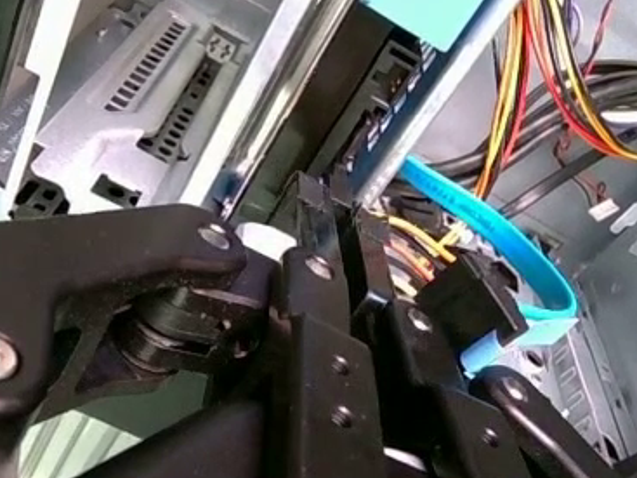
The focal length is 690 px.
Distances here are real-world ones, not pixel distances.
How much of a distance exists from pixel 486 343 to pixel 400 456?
41mm

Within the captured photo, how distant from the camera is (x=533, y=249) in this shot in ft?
0.646

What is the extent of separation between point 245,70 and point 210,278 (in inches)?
2.39

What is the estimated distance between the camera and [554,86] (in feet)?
0.745

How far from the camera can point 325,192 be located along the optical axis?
0.153 m

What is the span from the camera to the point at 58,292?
8.1cm

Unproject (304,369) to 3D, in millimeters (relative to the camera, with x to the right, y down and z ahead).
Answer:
(-2, 17, 87)

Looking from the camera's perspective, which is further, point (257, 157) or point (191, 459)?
point (257, 157)

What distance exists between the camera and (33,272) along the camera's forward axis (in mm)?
82

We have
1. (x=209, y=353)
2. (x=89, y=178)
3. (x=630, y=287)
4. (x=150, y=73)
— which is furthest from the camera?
(x=630, y=287)

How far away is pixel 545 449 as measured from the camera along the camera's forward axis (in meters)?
0.108

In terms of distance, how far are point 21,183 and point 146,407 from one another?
2.63 inches

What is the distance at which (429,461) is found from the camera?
0.311 ft

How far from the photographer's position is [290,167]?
165 millimetres

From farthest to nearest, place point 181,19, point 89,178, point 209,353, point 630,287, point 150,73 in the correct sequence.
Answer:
1. point 630,287
2. point 181,19
3. point 150,73
4. point 89,178
5. point 209,353

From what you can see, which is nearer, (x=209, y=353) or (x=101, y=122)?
(x=209, y=353)

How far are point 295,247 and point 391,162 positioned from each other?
0.052 meters

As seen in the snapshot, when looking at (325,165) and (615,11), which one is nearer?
(325,165)

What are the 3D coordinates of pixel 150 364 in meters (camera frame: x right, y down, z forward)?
(-0.028, 0.021, 0.111)

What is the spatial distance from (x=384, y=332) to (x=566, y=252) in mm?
245

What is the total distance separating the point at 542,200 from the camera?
328mm

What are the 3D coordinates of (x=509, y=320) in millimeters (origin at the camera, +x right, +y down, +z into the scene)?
(35, 15, 128)

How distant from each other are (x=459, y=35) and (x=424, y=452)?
91 millimetres
